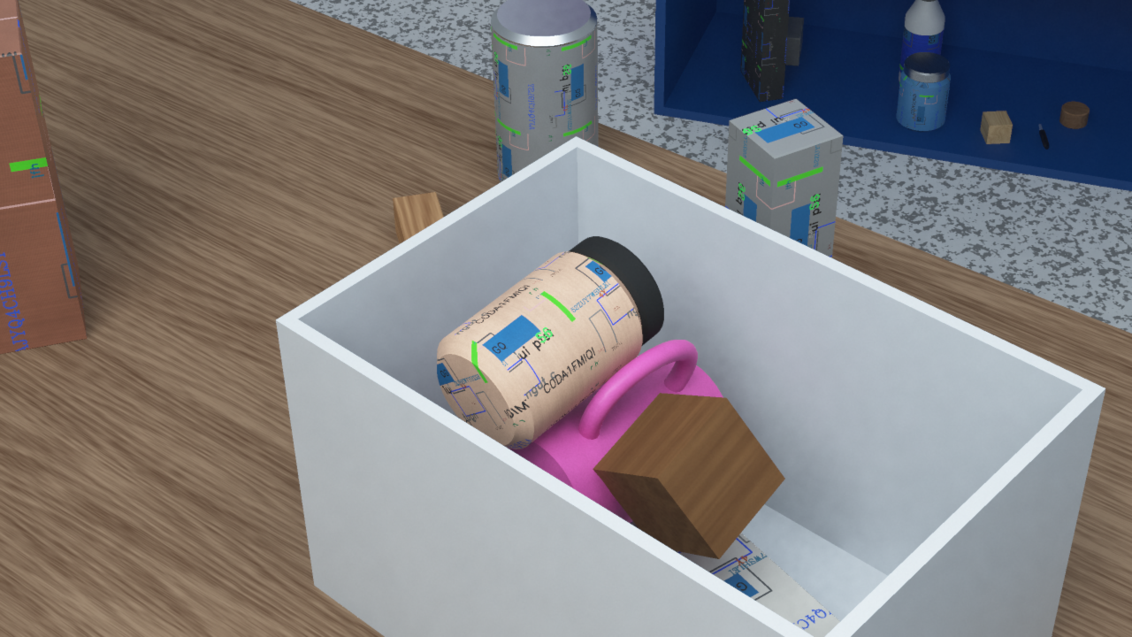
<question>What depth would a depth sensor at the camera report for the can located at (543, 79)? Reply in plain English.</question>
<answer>About 112.1 cm.</answer>
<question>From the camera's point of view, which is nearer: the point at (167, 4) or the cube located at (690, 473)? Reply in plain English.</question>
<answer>The closer one is the cube located at (690, 473).</answer>
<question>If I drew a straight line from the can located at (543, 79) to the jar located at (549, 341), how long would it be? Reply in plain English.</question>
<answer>Just about 36.2 cm.</answer>
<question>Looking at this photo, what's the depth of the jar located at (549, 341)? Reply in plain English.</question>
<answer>Maybe 79.5 cm.</answer>
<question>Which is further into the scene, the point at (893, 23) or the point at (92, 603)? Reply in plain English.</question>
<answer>That would be the point at (893, 23).</answer>
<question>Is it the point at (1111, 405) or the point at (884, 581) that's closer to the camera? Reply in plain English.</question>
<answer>The point at (884, 581), by the look of it.</answer>
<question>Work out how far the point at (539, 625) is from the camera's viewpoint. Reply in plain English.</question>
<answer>Maybe 78.4 cm.</answer>
